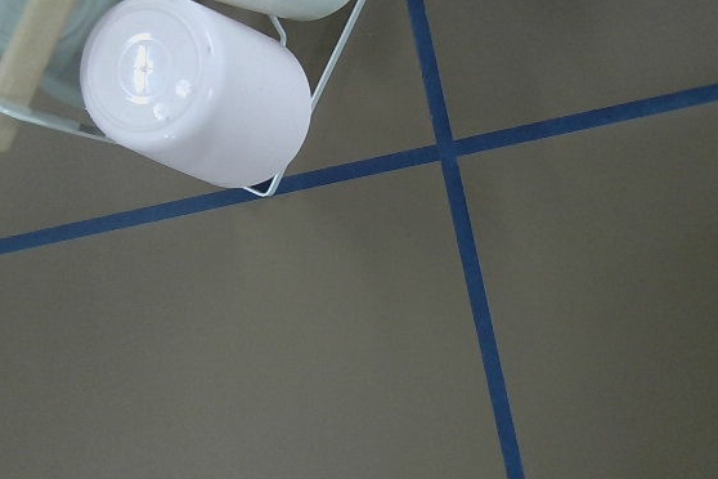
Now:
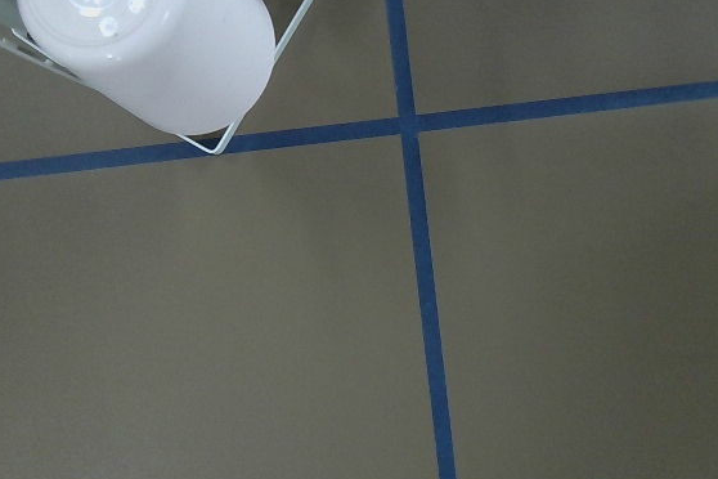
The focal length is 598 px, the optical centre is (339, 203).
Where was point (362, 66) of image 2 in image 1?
[397, 99]
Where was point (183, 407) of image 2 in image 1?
[259, 435]
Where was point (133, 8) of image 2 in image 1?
[180, 93]
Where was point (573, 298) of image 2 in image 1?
[628, 305]
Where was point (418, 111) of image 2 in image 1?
[456, 136]
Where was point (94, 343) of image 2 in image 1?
[174, 380]
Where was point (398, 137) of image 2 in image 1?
[438, 163]
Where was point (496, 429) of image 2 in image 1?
[562, 440]
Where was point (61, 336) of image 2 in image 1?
[143, 376]
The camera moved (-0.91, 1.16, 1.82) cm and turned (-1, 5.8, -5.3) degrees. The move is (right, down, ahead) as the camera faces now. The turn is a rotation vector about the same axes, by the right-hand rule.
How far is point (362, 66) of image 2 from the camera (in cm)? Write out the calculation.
Same point in image 1: (397, 99)
Lens distortion: small
Corrected for the turn = (397, 99) rotated by (1, -5.8, 5.3) degrees = (346, 92)
Disparity in y = 92 - 66 = 26 px
Pixels from centre = 92 - 203 = -111 px
Depth = (focal length * move down - pixels from centre * move ahead) / disparity = (598 * 1.16 - (-111) * 1.82) / 26 = (693.68 - (-202.02)) / 26 = 895.7 / 26 = 34.5 cm
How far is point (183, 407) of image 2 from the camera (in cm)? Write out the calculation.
Same point in image 1: (259, 435)
Lens distortion: small
Corrected for the turn = (259, 435) rotated by (1, -5.8, 5.3) degrees = (176, 416)
Disparity in y = 416 - 407 = 9 px, too small to triangulate
Estimated depth ~ 34.9 cm
